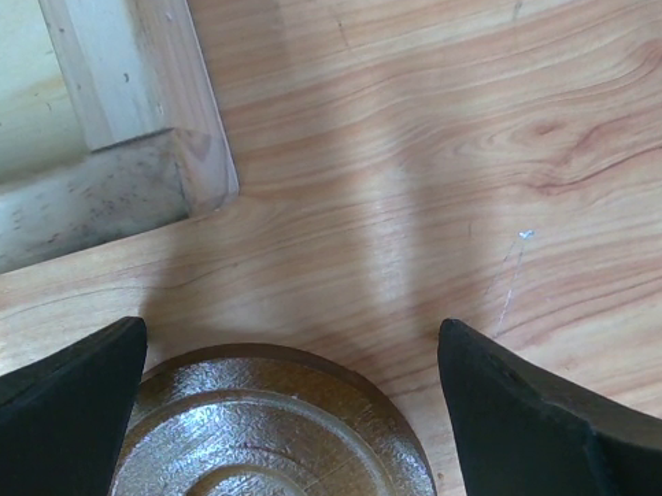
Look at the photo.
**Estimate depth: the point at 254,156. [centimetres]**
14.3

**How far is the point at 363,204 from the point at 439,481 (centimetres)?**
8.6

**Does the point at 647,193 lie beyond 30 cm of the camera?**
No.

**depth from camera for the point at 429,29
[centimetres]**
13.9

